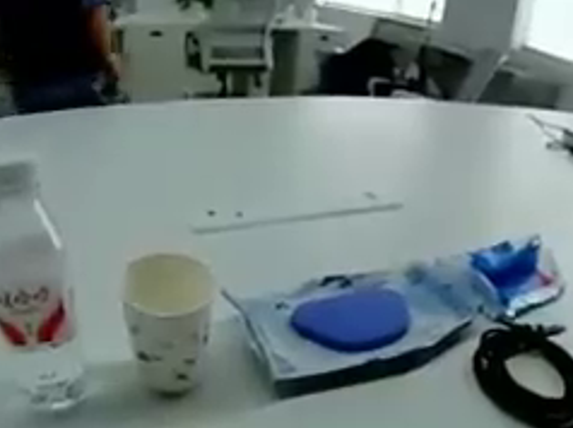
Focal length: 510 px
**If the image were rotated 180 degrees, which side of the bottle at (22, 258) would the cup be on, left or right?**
Left.

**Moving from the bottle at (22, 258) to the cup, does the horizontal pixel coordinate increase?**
Yes.

